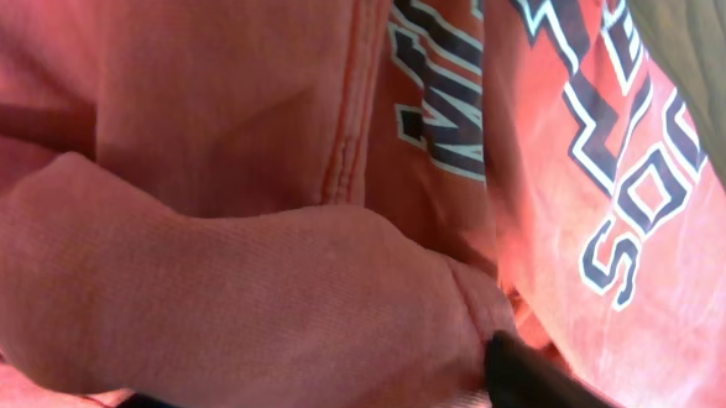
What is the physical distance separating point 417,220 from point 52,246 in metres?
0.09

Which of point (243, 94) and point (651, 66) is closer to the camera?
point (243, 94)

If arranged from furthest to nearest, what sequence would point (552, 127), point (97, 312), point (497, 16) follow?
point (552, 127), point (497, 16), point (97, 312)

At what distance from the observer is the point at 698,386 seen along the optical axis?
0.26 m

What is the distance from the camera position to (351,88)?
0.09m

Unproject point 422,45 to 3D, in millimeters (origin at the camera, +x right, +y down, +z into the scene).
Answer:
(16, -42, 107)

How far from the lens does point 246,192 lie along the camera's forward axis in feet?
0.28

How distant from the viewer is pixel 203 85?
0.07m

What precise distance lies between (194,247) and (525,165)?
4.21 inches

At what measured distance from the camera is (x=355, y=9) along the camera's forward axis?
0.273ft

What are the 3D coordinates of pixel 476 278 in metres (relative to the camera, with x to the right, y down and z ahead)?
(0.030, 0.020, 0.104)

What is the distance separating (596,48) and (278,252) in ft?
0.41

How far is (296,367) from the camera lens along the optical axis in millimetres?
71

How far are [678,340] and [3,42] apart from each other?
30.9 centimetres

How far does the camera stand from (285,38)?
2.99 inches

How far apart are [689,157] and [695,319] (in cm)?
11.4

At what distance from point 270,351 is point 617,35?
0.465 feet

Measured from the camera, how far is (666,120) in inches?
6.37

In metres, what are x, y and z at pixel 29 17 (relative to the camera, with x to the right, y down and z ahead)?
(-0.064, -0.035, 0.076)

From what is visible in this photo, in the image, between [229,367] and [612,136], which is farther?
[612,136]

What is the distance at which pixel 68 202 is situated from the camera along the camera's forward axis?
0.198 feet

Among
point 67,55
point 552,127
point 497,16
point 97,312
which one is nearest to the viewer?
point 97,312

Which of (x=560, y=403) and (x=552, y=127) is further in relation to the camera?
(x=552, y=127)
